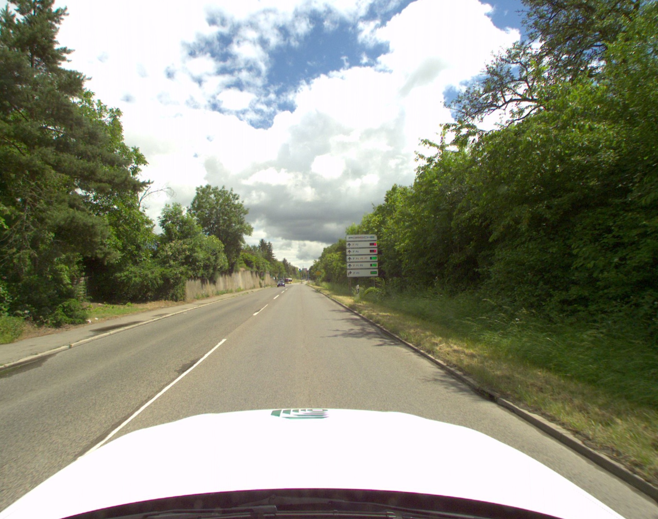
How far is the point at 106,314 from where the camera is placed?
54.2 feet

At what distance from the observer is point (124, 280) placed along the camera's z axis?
2026 centimetres

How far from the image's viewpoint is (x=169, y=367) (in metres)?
6.02

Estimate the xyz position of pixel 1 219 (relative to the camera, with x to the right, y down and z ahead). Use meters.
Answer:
(-9.27, -1.13, 9.05)

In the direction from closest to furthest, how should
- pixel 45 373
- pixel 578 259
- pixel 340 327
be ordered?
1. pixel 45 373
2. pixel 578 259
3. pixel 340 327

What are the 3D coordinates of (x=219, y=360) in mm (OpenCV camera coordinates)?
(-2112, 1898, 6366)

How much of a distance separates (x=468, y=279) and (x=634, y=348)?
11454 millimetres

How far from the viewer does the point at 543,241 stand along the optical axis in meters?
9.52

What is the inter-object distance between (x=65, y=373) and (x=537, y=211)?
11146mm

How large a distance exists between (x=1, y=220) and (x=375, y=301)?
1741 cm

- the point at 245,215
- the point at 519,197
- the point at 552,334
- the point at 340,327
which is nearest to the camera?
the point at 552,334

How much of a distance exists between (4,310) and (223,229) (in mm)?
30563

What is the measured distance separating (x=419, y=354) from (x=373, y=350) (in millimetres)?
914

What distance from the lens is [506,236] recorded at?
1208cm

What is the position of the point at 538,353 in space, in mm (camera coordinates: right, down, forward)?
(3649, 1664, 6544)

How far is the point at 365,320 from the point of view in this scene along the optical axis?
41.7 feet

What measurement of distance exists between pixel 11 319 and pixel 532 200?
48.7 ft

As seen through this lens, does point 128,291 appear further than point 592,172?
Yes

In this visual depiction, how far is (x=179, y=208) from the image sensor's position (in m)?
25.7

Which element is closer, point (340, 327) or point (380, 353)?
point (380, 353)

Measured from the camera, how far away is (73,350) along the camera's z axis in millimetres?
8303

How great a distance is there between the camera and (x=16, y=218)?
34.7 ft
